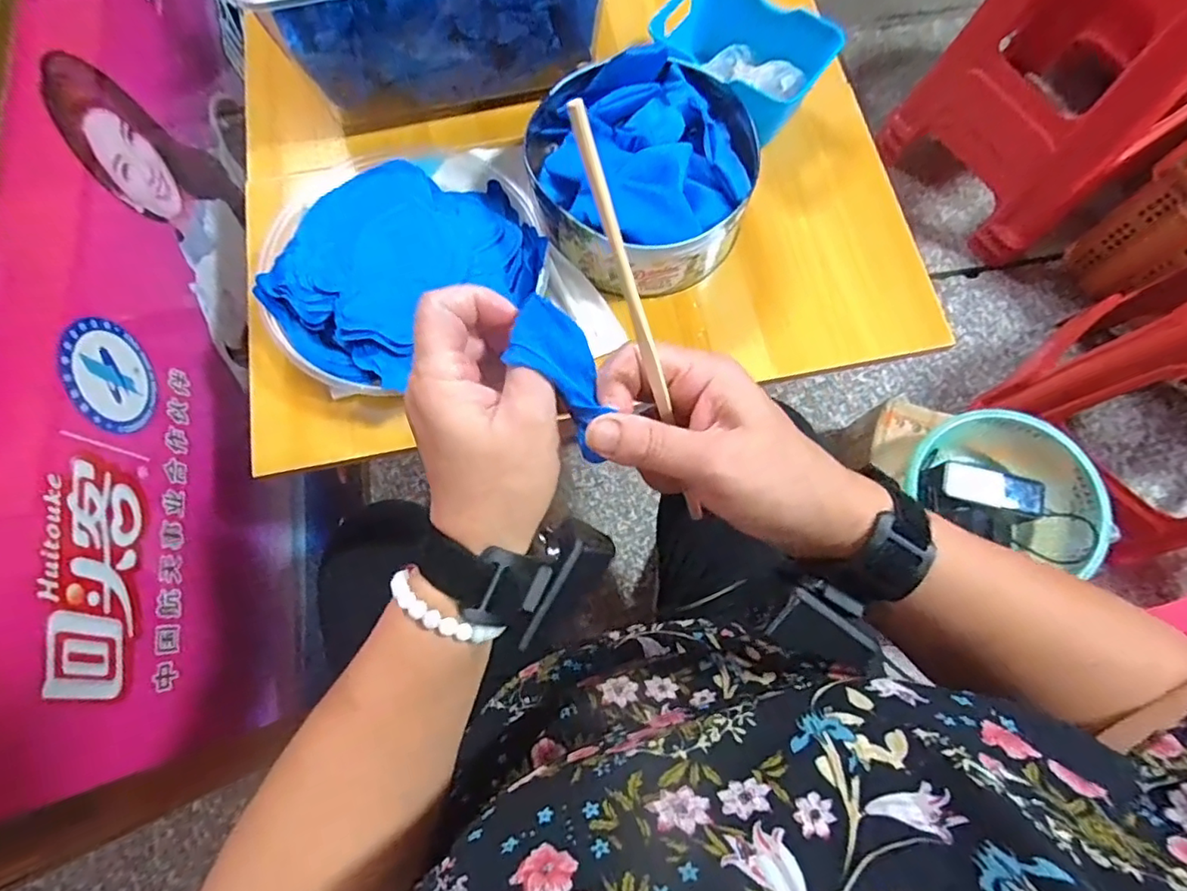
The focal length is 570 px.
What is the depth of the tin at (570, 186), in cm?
49.9
